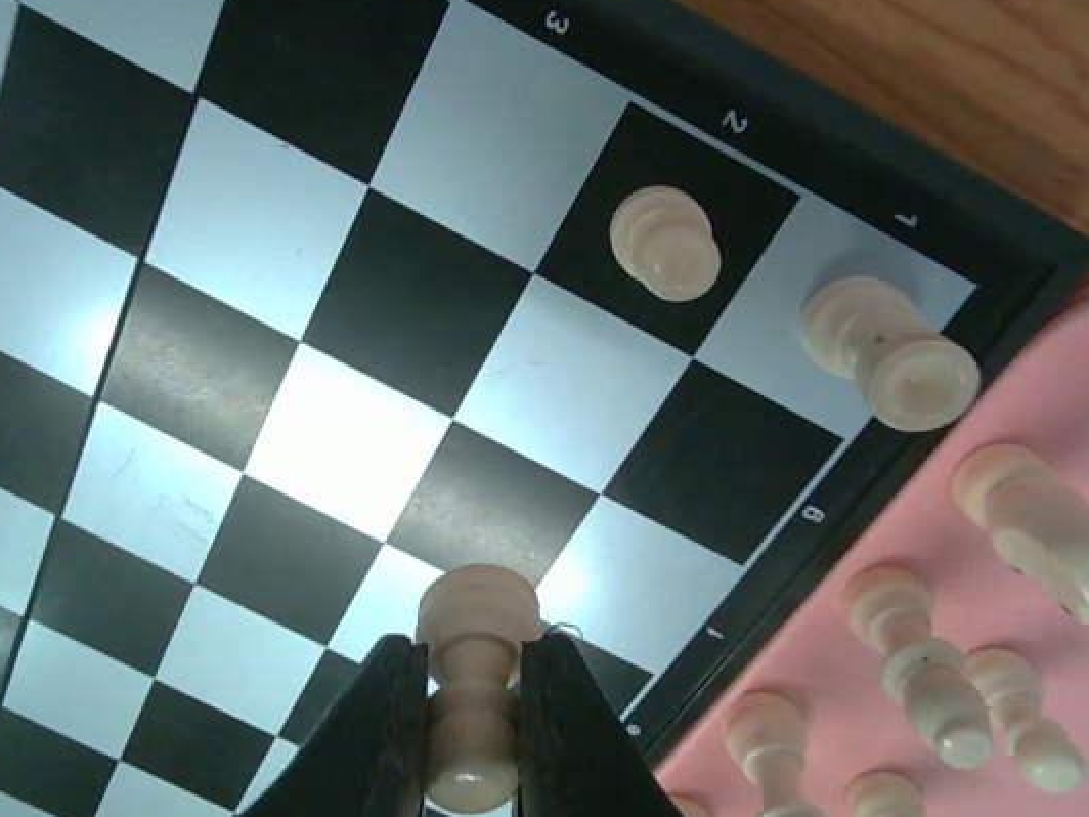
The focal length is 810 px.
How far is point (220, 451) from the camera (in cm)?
15.9
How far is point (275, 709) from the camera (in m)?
0.184
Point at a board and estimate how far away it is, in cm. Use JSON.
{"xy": [234, 324], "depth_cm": 14.8}
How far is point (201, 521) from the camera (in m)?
0.166
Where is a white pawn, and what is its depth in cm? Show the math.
Position in the image: (889, 605)
Edge pixels: (869, 569), (974, 766)
Span in pixels = sqrt((974 - 869)**2 + (766 - 569)**2) = 223 px
Physical span ~ 4.1 cm
Depth = focal length * physical span / span in pixels = 810 * 4.1 / 223 = 14.9 cm
